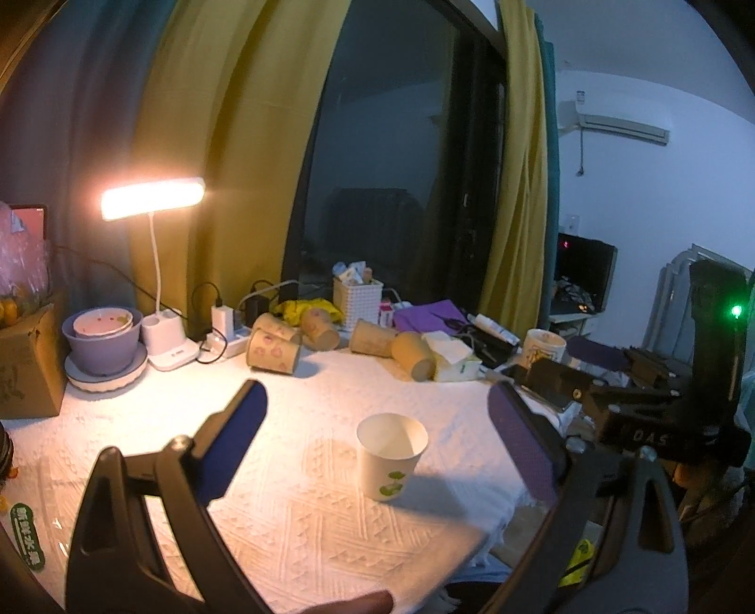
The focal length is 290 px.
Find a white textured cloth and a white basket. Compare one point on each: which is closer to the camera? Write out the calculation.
White textured cloth: at (295, 521), depth ≈ 21.5 cm
White basket: at (357, 301), depth ≈ 68.8 cm
Depths: 21.5 < 68.8
Answer: white textured cloth
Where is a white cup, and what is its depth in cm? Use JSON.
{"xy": [391, 440], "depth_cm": 28.7}
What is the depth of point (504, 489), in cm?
27.2
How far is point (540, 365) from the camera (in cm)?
15.8
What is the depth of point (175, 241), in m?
0.417
